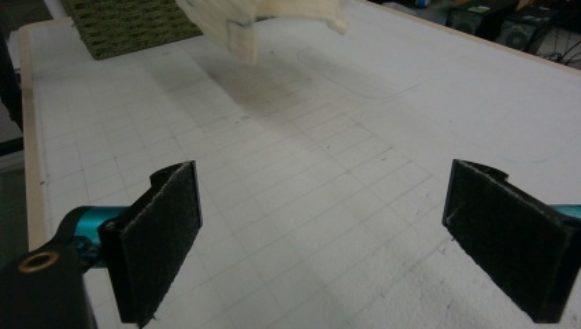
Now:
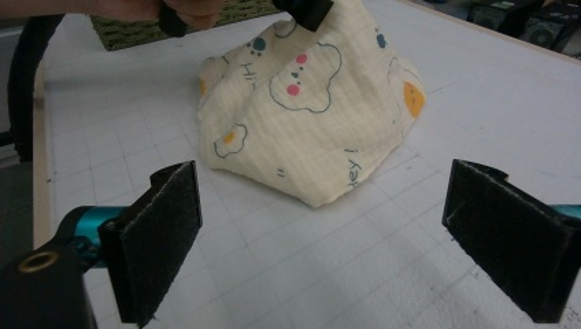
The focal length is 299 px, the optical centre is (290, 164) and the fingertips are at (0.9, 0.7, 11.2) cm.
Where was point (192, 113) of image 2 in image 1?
[180, 116]
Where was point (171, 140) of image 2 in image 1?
[160, 141]
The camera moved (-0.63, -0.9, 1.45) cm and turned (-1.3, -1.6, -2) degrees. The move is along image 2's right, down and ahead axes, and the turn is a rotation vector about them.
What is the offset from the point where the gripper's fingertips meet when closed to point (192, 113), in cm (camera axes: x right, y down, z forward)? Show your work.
Same point in image 1: (180, 116)
Lens distortion: small
Without the rotation = (180, 116) rotated by (1.3, 1.6, 2) degrees = (191, 106)
Parallax in y = 106 - 113 = -7 px, too small to triangulate
Estimated depth ~ 26.5 cm
Right of the camera = (x - centre x) * depth / focal length = (192 - 290) * 26.5 / 299 = -8.7 cm
Down from the camera = (y - centre y) * depth / focal length = (113 - 164) * 26.5 / 299 = -4.5 cm
Offset = (right, down, depth) - fingertips = (-8.7, -4.5, 26.5) - (0.9, 0.7, 11.2) = (-9.6, -5.2, 15.3) cm
Is that point where the fingertips would close? no
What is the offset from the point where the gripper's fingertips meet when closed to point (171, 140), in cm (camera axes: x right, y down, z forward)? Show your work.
Same point in image 1: (160, 141)
Lens distortion: small, but the shift is too small to rely on once the turn is undone
Estimated depth ~ 23.9 cm
Right of the camera = (x - centre x) * depth / focal length = (171 - 290) * 23.9 / 299 = -9.5 cm
Down from the camera = (y - centre y) * depth / focal length = (140 - 164) * 23.9 / 299 = -1.9 cm
Offset = (right, down, depth) - fingertips = (-9.5, -1.9, 23.9) - (0.9, 0.7, 11.2) = (-10.4, -2.6, 12.7) cm
Is that point where the fingertips would close? no
